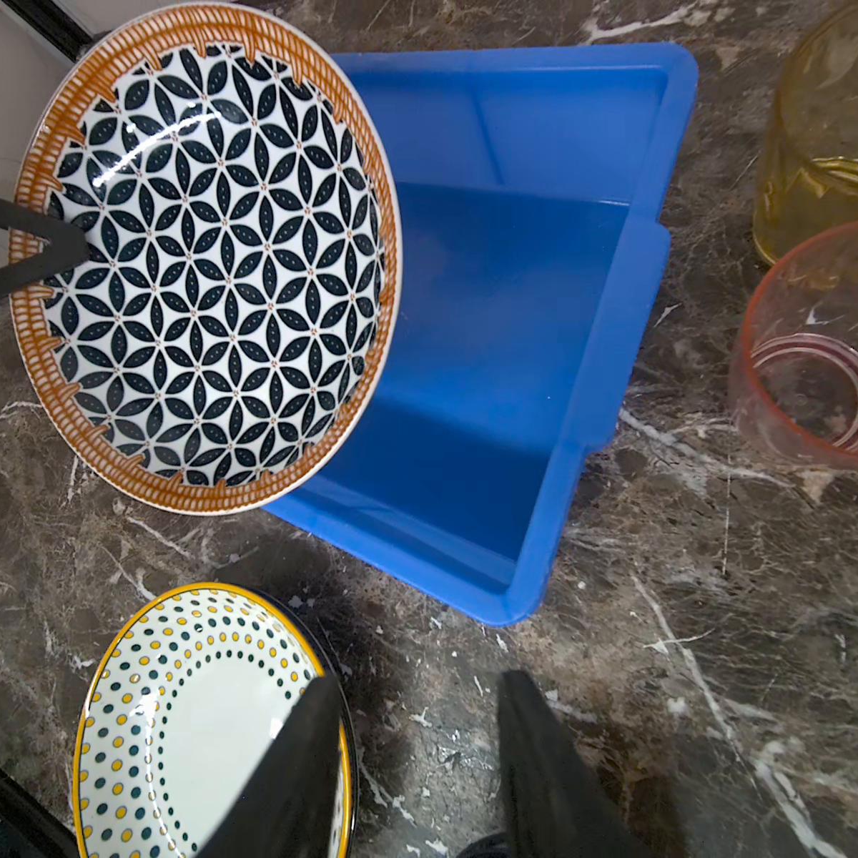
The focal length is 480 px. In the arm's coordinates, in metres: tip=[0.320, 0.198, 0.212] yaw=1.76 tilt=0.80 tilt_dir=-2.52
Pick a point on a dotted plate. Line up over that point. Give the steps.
Dotted plate: pixel (207, 668)
Spot straight below the gripper: (521, 624)
Error right in the image ≈ -0.234 m
Error up in the image ≈ -0.048 m
Image right, in the arm's axes = (cos(yaw), sin(yaw)) = (cos(1.76), sin(1.76)) = (-0.188, 0.982)
Image up, in the arm's axes = (-sin(yaw), cos(yaw)) = (-0.982, -0.188)
Move = error right × image right + error up × image up = -0.234 × (-0.188, 0.982) + (-0.048) × (-0.982, -0.188) = (0.091, -0.221) m
Goal = tip + move = (0.320, 0.198) + (0.091, -0.221) = (0.411, -0.023) m
Length of the move = √(0.091² + (-0.221)²) = 0.239 m
Lined up before the move (within 0.02 m)? 0.239 ≥ 0.02, so no
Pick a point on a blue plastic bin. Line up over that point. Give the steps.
Blue plastic bin: pixel (531, 141)
Spot straight below the gripper: (521, 624)
Error right in the image ≈ 0.012 m
Error up in the image ≈ 0.239 m
Image right, in the arm's axes = (cos(yaw), sin(yaw)) = (cos(1.76), sin(1.76)) = (-0.188, 0.982)
Image up, in the arm's axes = (-sin(yaw), cos(yaw)) = (-0.982, -0.188)
Move = error right × image right + error up × image up = 0.012 × (-0.188, 0.982) + 0.239 × (-0.982, -0.188) = (-0.237, -0.033) m
Goal = tip + move = (0.320, 0.198) + (-0.237, -0.033) = (0.083, 0.165) m
Length of the move = √((-0.237)² + (-0.033)²) = 0.239 m
Lined up before the move (within 0.02 m)? 0.239 ≥ 0.02, so no
